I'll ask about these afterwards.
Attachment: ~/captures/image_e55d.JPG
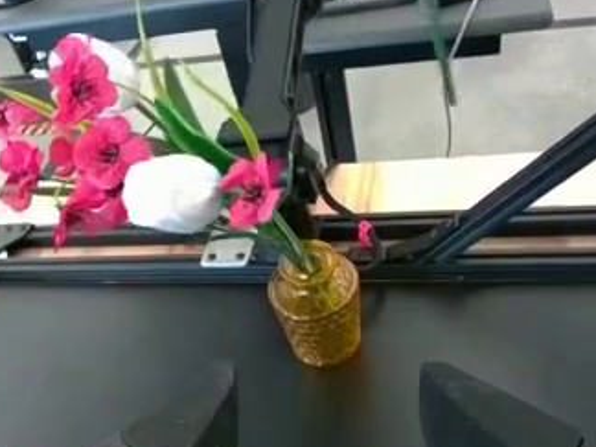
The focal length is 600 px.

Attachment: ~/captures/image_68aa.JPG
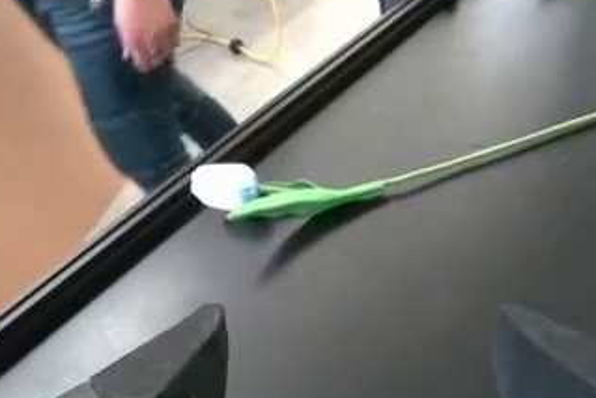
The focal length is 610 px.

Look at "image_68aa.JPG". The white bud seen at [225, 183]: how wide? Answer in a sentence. The breadth of the white bud seen at [225, 183] is about 33 mm.
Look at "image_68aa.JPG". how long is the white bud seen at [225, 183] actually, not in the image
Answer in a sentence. The maximum extent of the white bud seen at [225, 183] is roughly 49 mm.
